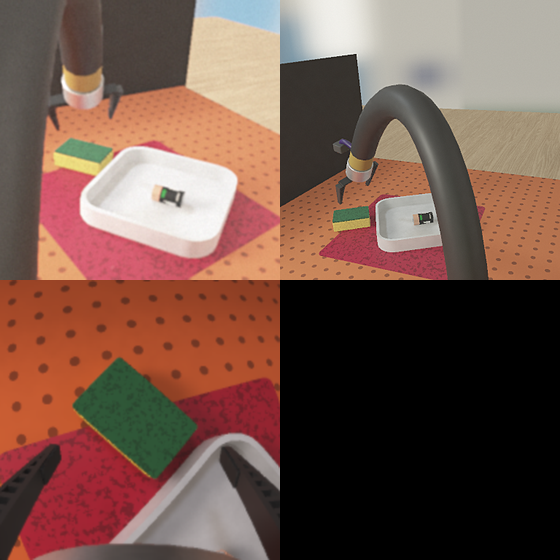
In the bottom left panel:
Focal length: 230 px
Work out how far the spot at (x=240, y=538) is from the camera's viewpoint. 26.0 centimeters
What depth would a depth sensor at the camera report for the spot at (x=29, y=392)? 25.4 centimeters
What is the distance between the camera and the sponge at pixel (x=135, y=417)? 22.9 centimeters
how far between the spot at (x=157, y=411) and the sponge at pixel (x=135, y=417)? 2.3 centimeters
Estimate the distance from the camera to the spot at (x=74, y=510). 24.1 centimeters
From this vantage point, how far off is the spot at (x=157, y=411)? 23.3 centimeters
